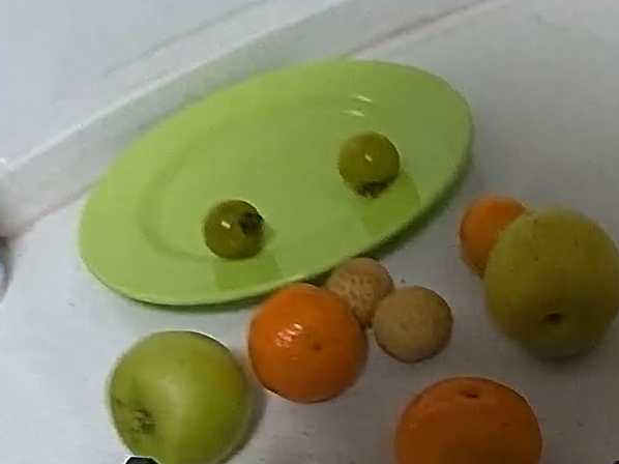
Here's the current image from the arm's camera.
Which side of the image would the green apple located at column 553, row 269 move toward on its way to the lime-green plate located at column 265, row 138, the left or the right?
Left
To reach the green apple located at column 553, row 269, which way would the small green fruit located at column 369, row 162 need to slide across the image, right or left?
Right
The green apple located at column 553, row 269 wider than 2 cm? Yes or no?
Yes
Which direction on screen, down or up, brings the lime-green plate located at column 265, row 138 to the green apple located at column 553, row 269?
Down
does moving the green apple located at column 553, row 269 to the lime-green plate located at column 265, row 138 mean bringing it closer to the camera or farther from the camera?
Farther
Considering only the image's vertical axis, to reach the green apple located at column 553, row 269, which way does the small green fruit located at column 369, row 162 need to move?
Down
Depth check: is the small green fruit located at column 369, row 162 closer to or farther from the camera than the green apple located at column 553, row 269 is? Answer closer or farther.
Farther
